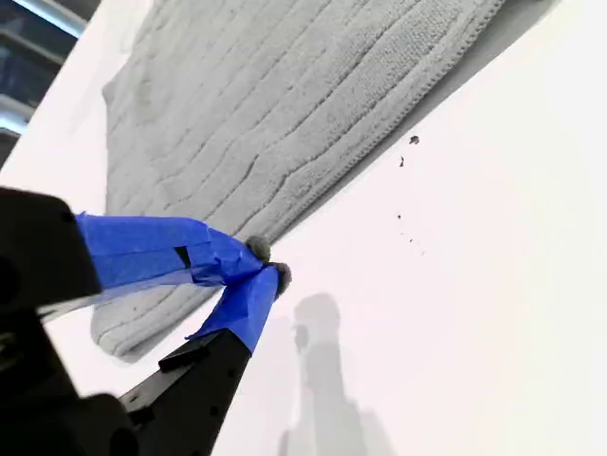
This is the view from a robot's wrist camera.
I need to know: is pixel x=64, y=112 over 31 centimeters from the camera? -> yes
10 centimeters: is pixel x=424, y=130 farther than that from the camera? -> yes
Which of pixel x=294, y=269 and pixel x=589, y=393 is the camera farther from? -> pixel x=294, y=269
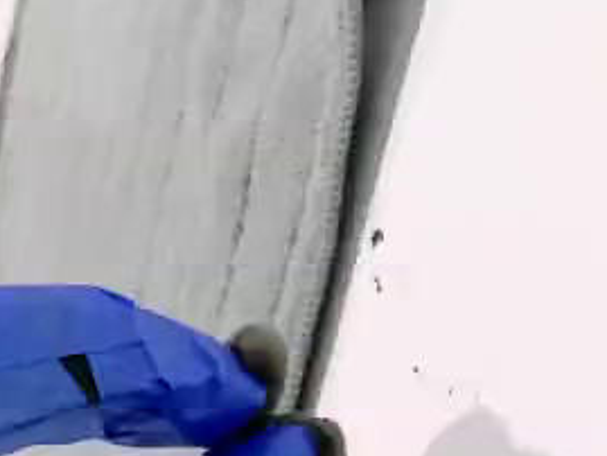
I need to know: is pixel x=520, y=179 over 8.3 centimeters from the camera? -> yes
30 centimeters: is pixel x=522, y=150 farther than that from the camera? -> no
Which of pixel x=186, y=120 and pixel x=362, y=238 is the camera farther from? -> pixel x=186, y=120
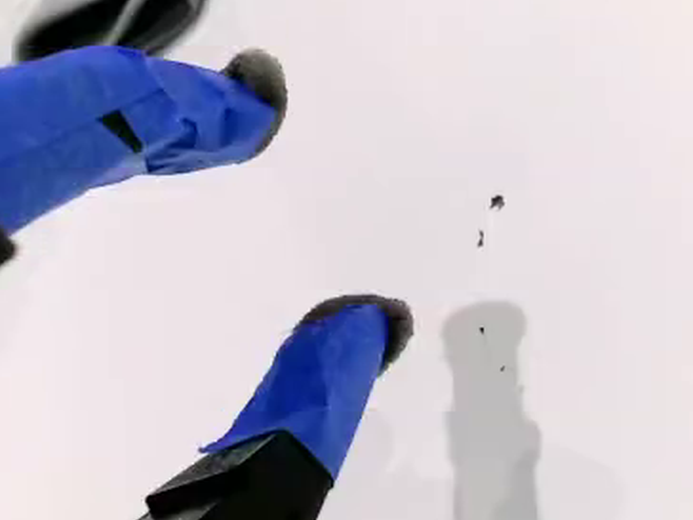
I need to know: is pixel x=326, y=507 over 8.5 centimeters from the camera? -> yes
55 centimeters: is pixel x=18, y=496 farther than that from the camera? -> no
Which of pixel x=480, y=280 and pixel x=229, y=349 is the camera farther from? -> pixel x=229, y=349
